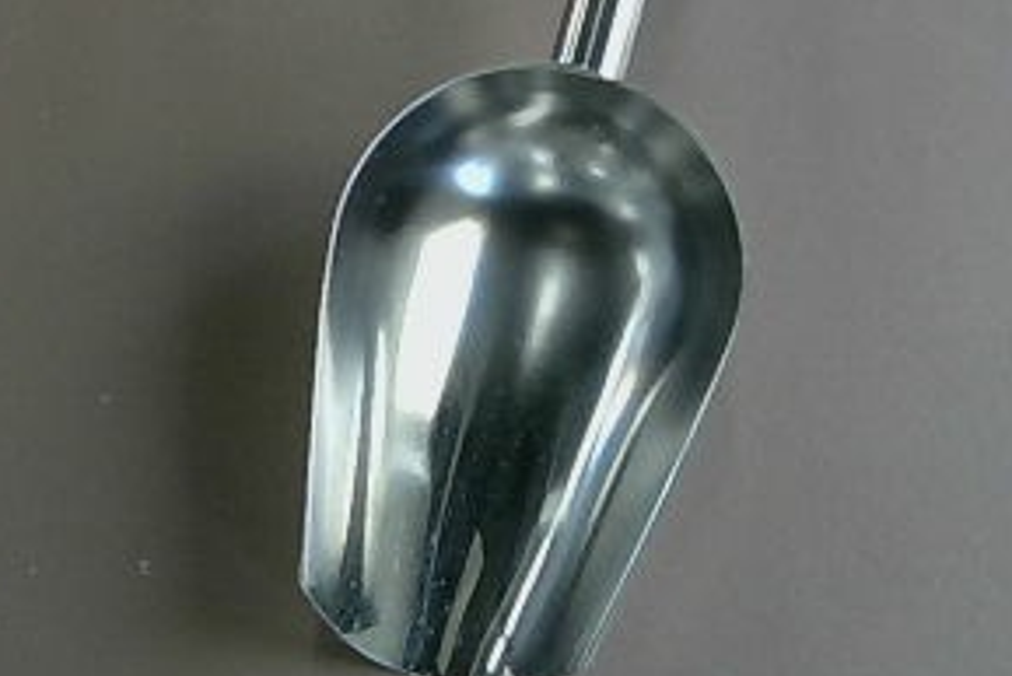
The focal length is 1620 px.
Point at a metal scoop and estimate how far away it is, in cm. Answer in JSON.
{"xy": [534, 257], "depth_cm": 39.1}
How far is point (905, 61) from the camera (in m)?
0.429
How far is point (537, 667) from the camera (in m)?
0.370
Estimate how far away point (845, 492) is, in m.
0.399
